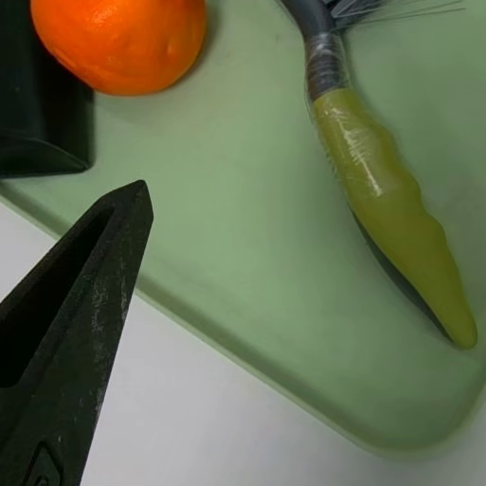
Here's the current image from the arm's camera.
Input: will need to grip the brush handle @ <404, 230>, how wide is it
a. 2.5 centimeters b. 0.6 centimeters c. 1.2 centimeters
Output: a. 2.5 centimeters
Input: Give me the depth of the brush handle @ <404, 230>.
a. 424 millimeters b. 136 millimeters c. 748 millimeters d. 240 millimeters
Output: d. 240 millimeters
